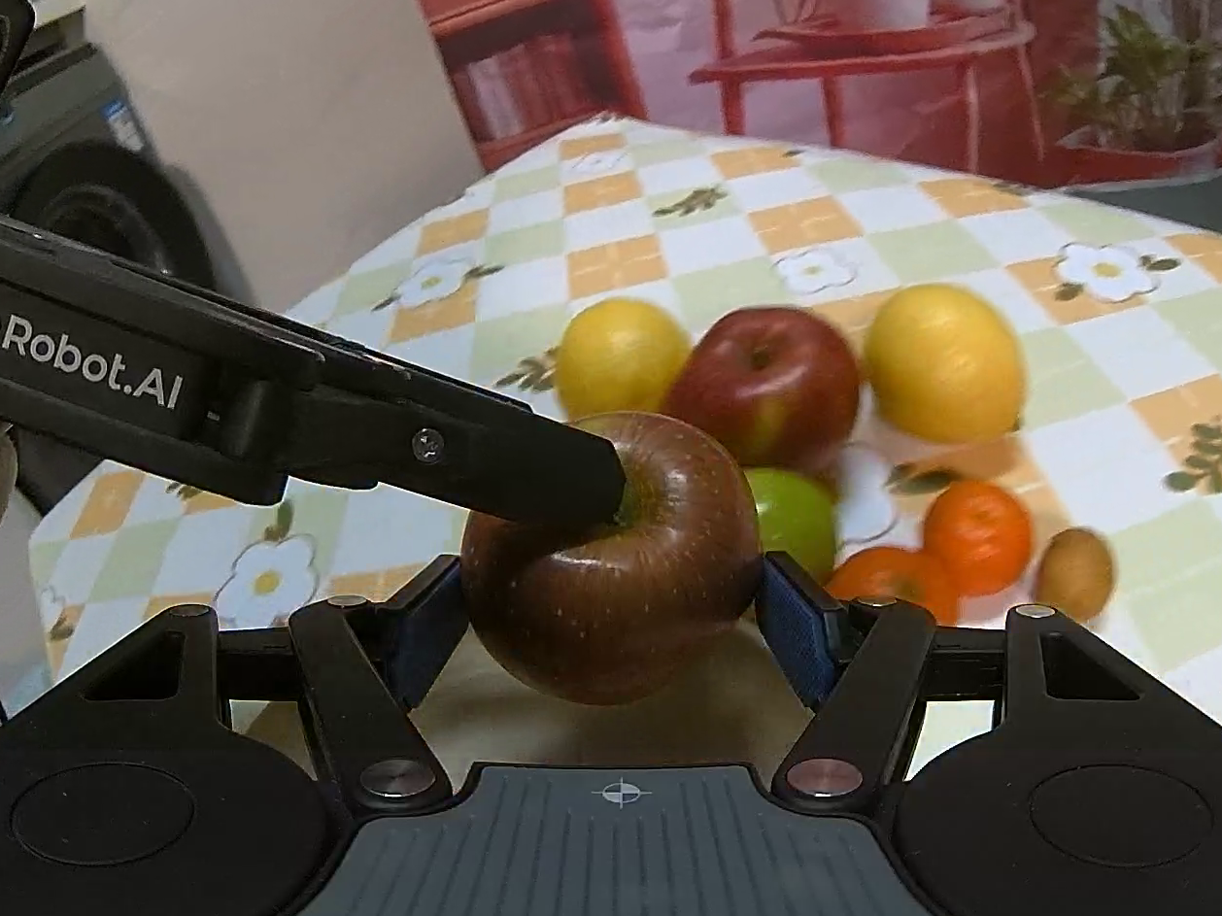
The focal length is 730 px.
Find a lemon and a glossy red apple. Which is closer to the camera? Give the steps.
Lemon: at (939, 354), depth ~ 22.5 cm
Glossy red apple: at (589, 617), depth ~ 11.5 cm
Depths: 11.5 < 22.5
Closer to the camera: glossy red apple
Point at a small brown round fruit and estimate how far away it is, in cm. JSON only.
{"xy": [1074, 577], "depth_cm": 17.2}
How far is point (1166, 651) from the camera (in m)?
0.16
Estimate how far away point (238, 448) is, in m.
0.07
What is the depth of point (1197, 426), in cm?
21.5
